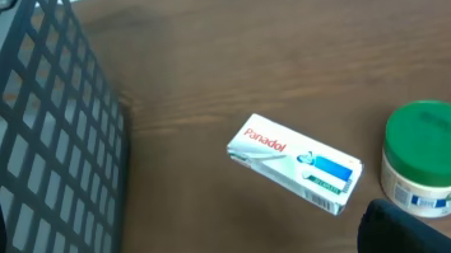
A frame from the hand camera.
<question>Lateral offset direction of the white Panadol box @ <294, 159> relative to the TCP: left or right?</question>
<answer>It's right for the white Panadol box @ <294, 159>.</answer>
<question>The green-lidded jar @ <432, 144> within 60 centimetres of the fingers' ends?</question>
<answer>Yes.</answer>
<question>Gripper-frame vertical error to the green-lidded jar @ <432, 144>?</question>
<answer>For the arm to point straight at the green-lidded jar @ <432, 144>, its up/down shift in the end effector's frame is 4.3 inches down.</answer>
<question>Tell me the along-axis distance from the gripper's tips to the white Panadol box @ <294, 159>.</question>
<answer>I'd say 9.7 inches.</answer>
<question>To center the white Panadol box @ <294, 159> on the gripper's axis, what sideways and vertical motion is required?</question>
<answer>The gripper should go 4.2 inches right and 6.8 inches down.</answer>
